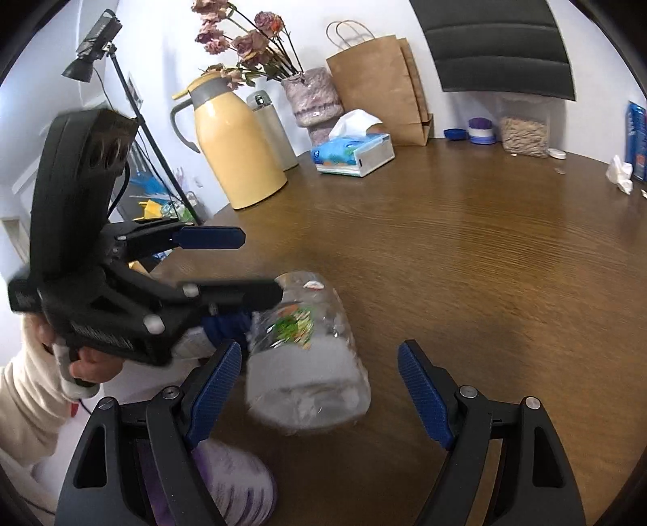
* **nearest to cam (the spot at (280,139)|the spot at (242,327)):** the spot at (242,327)
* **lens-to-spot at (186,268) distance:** 39 centimeters
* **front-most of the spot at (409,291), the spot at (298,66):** the spot at (409,291)
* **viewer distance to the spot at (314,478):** 11 centimeters
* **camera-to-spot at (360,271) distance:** 23 centimeters
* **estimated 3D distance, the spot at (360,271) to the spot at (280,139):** 49 centimeters
